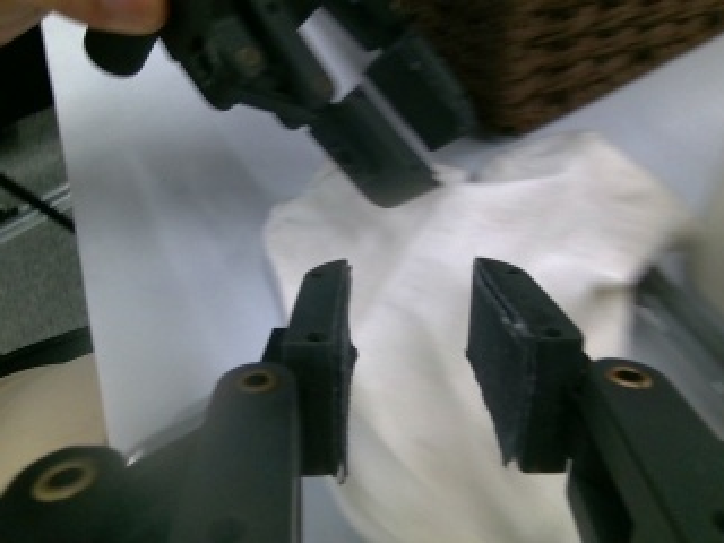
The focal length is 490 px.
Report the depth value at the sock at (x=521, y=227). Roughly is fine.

The sock at (x=521, y=227) sits about 17 cm away.

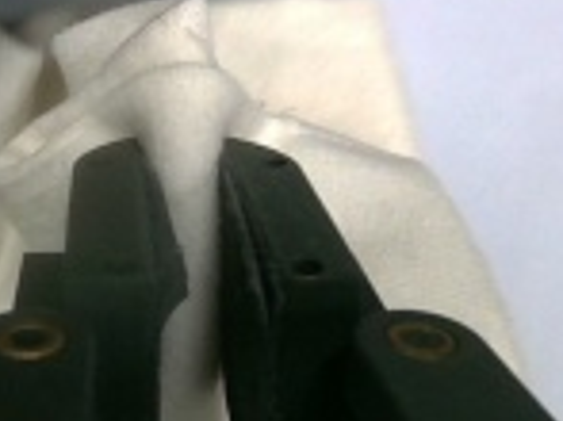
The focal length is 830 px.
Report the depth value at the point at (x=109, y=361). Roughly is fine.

The point at (x=109, y=361) sits about 7 cm away.

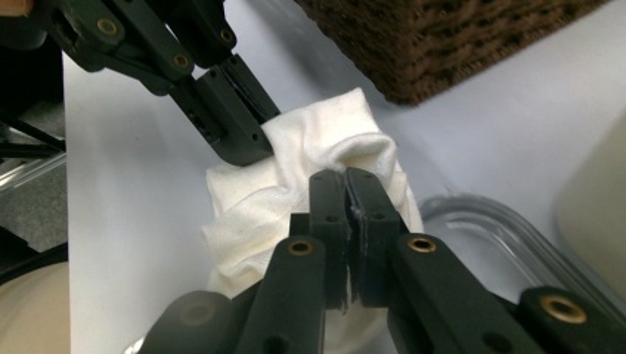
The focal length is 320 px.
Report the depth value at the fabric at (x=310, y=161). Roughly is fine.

The fabric at (x=310, y=161) sits about 10 cm away.

